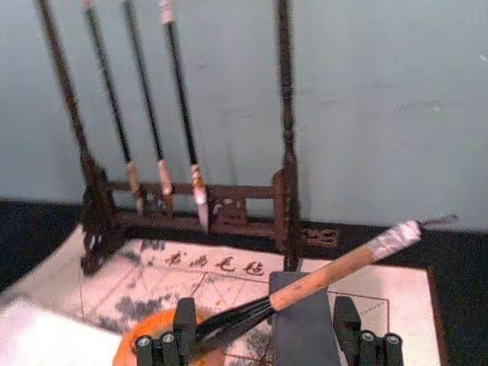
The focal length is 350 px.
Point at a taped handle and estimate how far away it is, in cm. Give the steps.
Position in the image: (402, 236)
Endpoints: (269, 302), (418, 228)
Size in the image = sqrt((418 - 269)^2 + (302 - 228)^2) = 166 px
Actual size: about 11.5 cm
Depth = focal length * actual size / size in the image = 350 * 11.5 / 166 = 24.2 cm
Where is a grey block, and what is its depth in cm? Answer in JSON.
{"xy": [305, 350], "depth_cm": 23.4}
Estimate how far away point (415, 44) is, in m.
0.372
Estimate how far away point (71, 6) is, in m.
0.482
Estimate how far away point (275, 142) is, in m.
0.476
